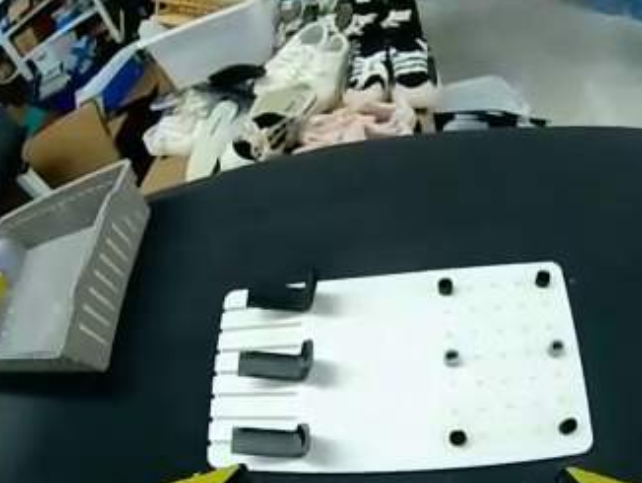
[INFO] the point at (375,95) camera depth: 86.0 centimetres
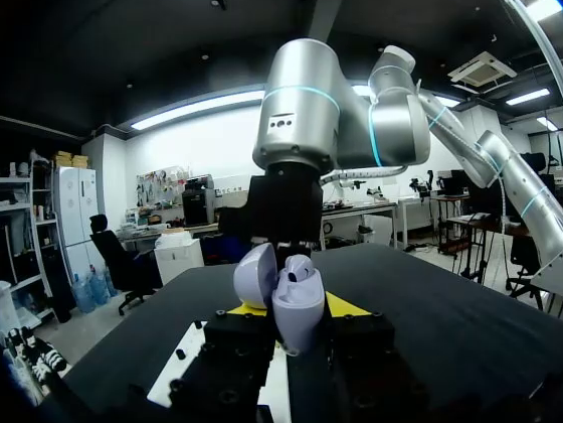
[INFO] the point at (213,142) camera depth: 309.9 centimetres
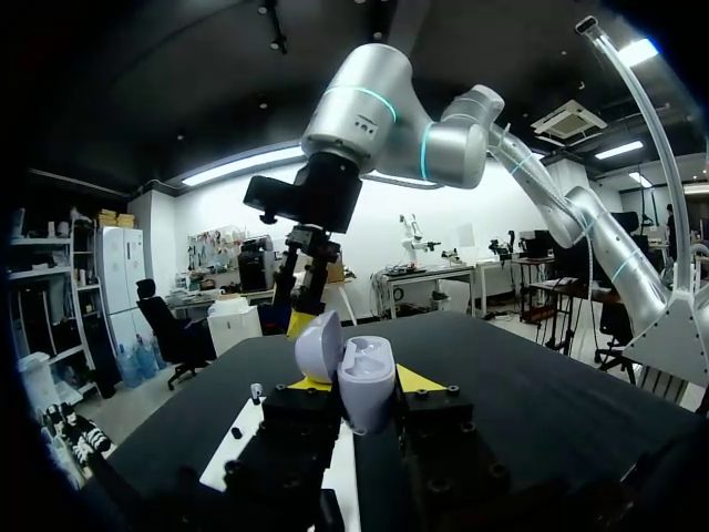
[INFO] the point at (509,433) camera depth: 17.3 centimetres
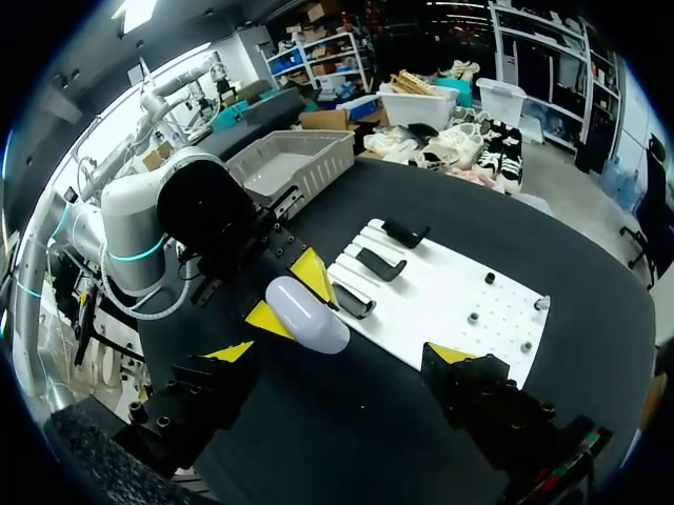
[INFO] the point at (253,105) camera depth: 104.9 centimetres
